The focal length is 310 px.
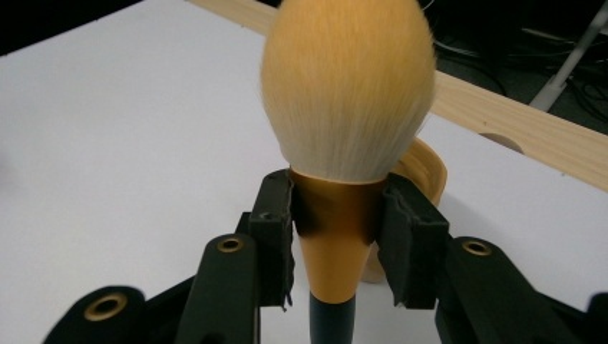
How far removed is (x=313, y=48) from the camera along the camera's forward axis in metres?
0.065

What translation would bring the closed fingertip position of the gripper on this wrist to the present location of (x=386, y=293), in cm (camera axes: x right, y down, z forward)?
(4.3, 7.0, 8.3)

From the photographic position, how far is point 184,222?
0.235 m

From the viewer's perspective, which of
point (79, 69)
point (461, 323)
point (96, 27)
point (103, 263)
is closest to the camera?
point (461, 323)

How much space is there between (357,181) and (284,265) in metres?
0.028

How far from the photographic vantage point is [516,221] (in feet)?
0.721

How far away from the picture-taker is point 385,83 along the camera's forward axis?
0.213 feet

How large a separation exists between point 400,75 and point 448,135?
234 mm

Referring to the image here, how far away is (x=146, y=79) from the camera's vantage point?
1.192 feet

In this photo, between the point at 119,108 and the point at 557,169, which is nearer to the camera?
the point at 557,169

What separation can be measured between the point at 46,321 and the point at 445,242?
9.62 inches

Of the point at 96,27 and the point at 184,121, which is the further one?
the point at 96,27

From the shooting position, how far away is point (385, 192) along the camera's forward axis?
87mm

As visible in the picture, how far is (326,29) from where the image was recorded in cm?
6.5

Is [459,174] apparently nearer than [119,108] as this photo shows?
Yes

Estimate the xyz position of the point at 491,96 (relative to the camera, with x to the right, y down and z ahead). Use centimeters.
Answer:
(20.3, -8.1, 33.5)

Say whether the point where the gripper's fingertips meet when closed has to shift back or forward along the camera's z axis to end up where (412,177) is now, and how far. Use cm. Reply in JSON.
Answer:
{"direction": "forward", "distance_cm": 7.1}

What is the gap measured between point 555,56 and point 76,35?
1.718 m

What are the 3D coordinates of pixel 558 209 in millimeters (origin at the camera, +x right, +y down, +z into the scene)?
(184, 27, 223)

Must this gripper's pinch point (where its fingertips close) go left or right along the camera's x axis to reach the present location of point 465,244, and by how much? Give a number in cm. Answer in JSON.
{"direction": "right", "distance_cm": 2.7}

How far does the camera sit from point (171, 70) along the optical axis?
0.371 meters

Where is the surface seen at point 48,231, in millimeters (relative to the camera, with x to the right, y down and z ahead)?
(-198, 46, 239)

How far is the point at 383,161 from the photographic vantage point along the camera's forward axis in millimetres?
79

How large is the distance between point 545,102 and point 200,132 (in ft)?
4.577

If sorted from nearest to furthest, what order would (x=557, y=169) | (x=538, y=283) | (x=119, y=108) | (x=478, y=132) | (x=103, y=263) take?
(x=538, y=283)
(x=103, y=263)
(x=557, y=169)
(x=478, y=132)
(x=119, y=108)

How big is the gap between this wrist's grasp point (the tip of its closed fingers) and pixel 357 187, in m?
0.031

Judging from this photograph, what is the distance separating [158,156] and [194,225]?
89 millimetres
